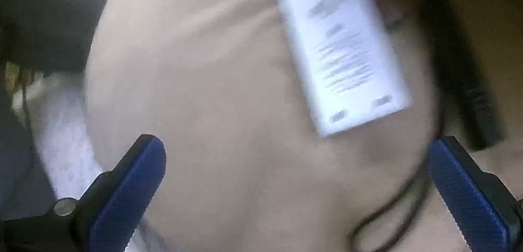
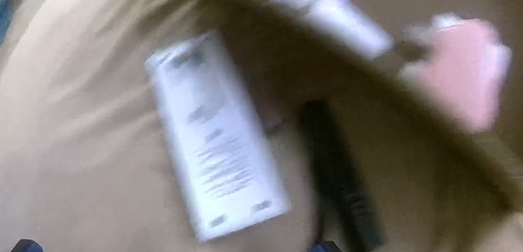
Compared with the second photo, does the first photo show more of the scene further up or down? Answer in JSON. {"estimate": "down"}
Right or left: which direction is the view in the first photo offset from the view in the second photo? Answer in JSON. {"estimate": "left"}
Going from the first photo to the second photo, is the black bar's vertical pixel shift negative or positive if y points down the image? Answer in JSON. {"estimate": "positive"}
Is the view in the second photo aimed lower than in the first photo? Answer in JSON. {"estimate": "no"}
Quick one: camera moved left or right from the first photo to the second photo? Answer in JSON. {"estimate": "right"}
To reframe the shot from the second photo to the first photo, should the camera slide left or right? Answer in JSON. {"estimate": "left"}
